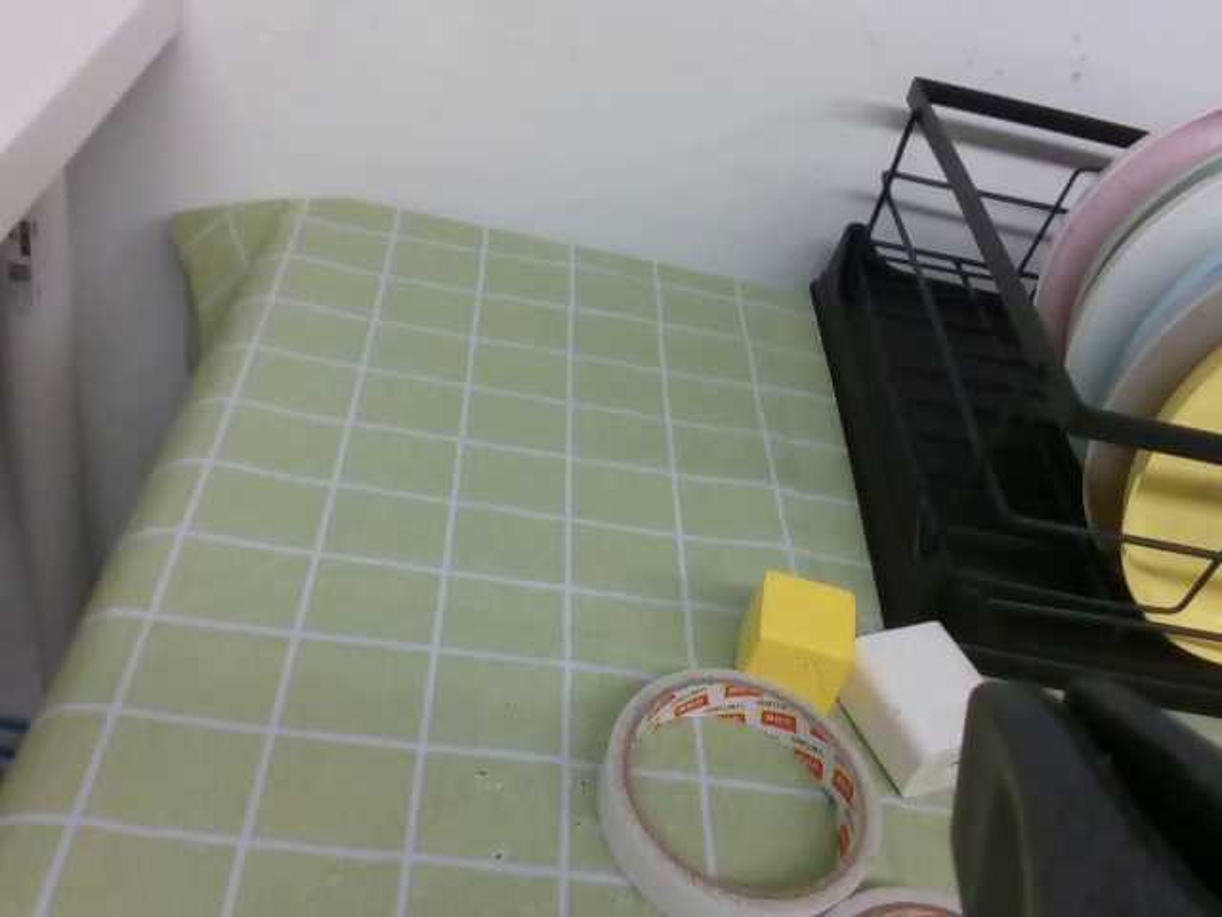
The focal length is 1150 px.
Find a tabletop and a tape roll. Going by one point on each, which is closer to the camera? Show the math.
Tabletop: at (421, 516), depth ~ 46.9 cm
Tape roll: at (741, 784), depth ~ 40.5 cm
Comparison: 40.5 < 46.9
Answer: tape roll
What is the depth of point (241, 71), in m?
0.624
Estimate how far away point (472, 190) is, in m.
0.678
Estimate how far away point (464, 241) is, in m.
0.653
